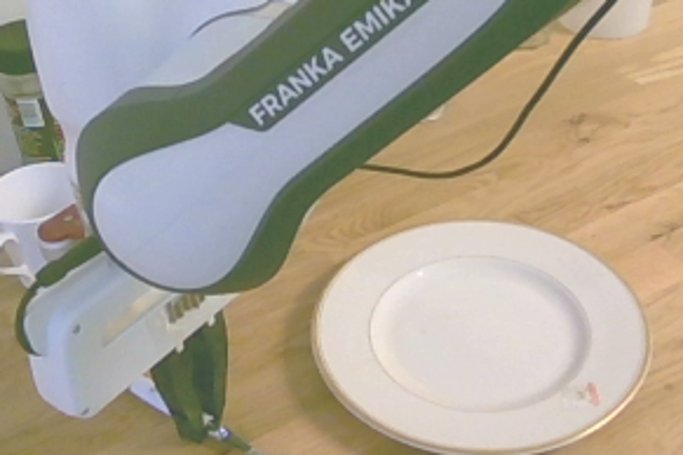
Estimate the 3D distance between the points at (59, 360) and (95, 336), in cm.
2.2
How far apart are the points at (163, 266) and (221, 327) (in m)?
0.243
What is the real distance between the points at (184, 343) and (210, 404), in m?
0.066
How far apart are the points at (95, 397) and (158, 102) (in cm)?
23.5
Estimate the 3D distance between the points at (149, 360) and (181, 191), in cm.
22.6
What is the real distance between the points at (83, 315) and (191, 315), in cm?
8.7
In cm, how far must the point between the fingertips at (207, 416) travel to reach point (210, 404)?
2.5
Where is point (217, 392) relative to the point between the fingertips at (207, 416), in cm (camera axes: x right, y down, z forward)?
1.0, -2.0, -1.8
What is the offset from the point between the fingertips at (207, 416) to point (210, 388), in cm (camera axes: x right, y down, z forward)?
0.7, -2.5, -2.7
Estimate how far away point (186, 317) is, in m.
0.568
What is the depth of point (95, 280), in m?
0.507
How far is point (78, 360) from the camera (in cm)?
50.2
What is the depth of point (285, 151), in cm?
34.6
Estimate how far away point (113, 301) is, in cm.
51.0
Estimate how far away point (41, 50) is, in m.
0.453
